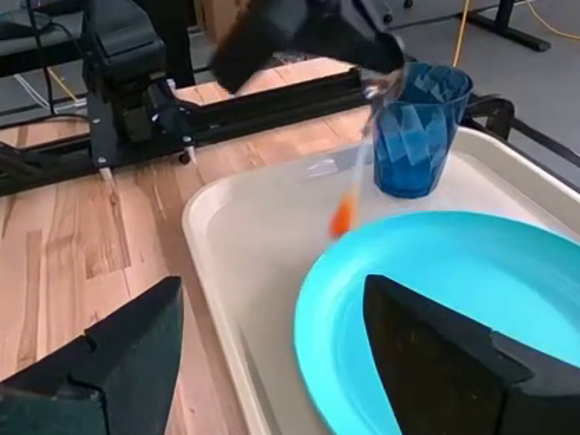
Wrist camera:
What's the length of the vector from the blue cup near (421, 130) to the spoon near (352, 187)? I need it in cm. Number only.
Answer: 11.1
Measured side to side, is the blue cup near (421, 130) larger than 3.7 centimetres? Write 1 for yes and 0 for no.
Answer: 1
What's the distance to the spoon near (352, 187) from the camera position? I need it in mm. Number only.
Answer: 482
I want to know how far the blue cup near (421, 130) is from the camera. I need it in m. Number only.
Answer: 0.386
